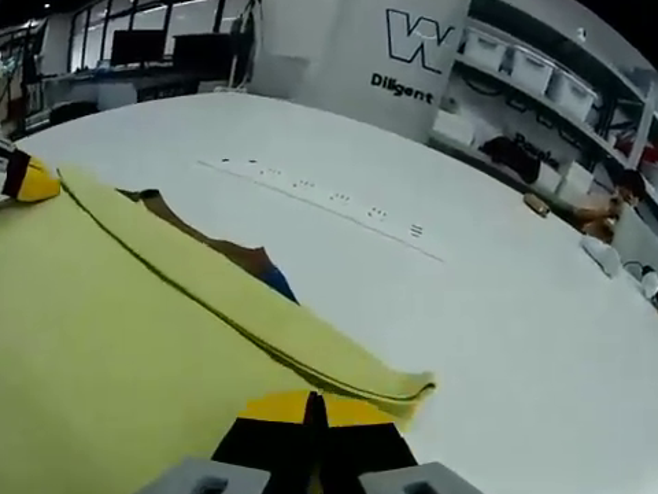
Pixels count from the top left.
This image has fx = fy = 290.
pixel x=496, y=340 distance to camera (inches): 7.1
sensor-to-pixel x=513, y=432 distance (inches): 4.6
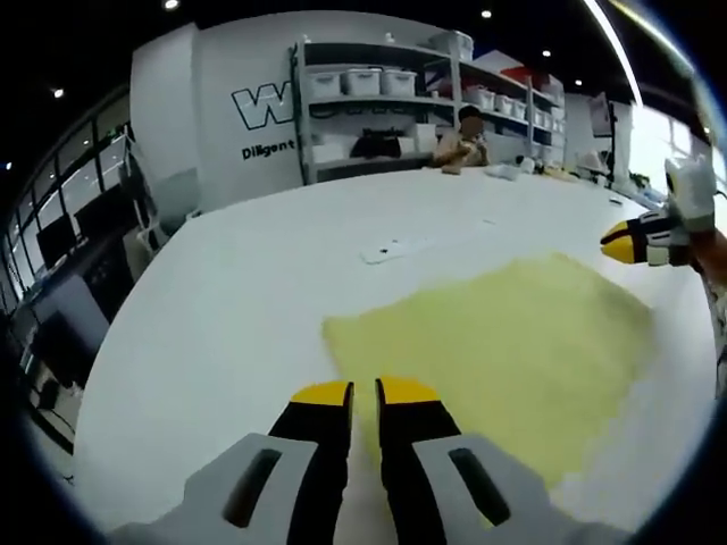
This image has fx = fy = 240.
pixel x=231, y=103 distance to camera (inches): 62.5
sensor-to-pixel x=369, y=125 distance (inches): 89.2
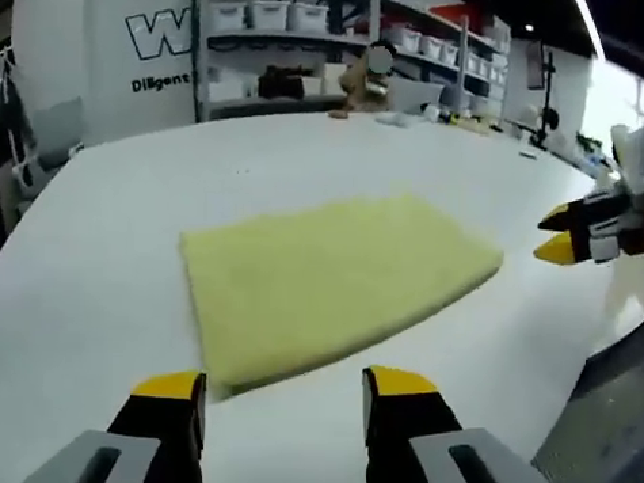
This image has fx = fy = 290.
pixel x=244, y=106 distance to camera (inches): 85.3
sensor-to-pixel x=507, y=398 distance (inches): 7.0
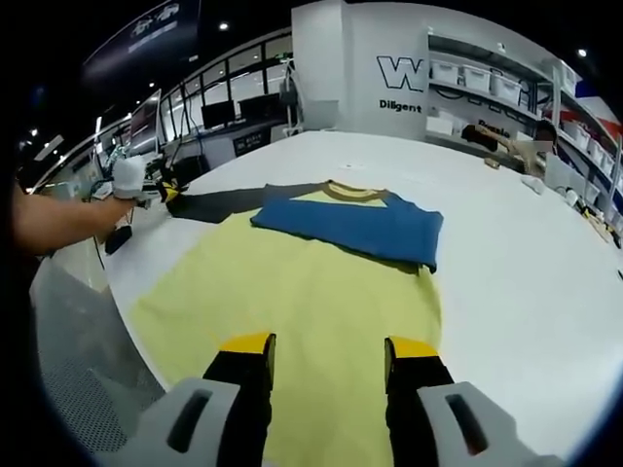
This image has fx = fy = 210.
pixel x=185, y=106 distance to camera (inches): 144.6
sensor-to-pixel x=283, y=365 distance (inches): 6.1
